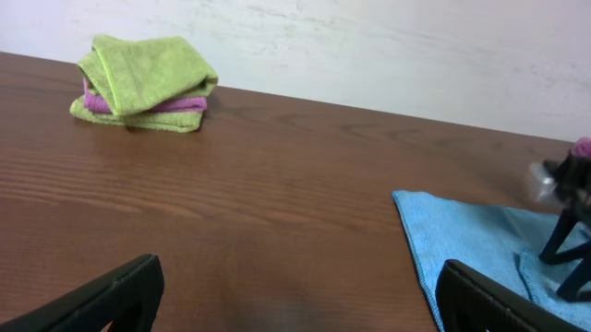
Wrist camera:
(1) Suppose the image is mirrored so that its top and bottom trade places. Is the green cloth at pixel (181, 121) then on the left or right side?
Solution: Left
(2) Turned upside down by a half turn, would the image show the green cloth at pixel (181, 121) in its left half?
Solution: No
